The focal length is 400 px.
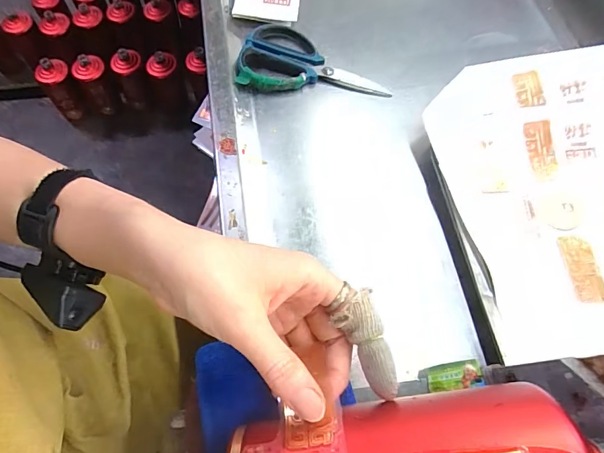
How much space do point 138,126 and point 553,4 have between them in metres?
0.95

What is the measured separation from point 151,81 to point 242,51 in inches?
27.49

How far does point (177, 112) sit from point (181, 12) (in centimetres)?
27.3

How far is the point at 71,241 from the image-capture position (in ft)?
0.83

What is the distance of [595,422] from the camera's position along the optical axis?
0.764ft

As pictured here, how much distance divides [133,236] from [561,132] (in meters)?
0.41

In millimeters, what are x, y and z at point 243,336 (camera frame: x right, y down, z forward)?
(-30, 55, 198)

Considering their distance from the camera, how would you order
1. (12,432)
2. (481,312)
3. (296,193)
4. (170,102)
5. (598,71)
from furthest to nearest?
(170,102) → (598,71) → (296,193) → (481,312) → (12,432)

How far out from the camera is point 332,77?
443mm

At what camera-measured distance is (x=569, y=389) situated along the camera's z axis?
247mm

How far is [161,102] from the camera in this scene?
3.473 ft

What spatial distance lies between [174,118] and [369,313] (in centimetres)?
99.9

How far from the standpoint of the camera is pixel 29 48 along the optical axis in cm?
109.7

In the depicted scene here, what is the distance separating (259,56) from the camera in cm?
43.7

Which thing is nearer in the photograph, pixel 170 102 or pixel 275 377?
pixel 275 377

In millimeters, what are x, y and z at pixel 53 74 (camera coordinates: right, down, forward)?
(-628, -384, 965)

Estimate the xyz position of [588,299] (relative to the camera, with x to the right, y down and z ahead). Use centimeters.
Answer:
(24.0, 6.1, 35.9)

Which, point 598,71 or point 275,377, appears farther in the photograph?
point 598,71

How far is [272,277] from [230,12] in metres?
0.38

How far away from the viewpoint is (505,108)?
411 millimetres

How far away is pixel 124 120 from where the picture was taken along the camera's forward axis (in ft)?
3.52

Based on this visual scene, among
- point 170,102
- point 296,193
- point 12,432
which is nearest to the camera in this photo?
point 12,432

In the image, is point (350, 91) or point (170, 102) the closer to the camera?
point (350, 91)
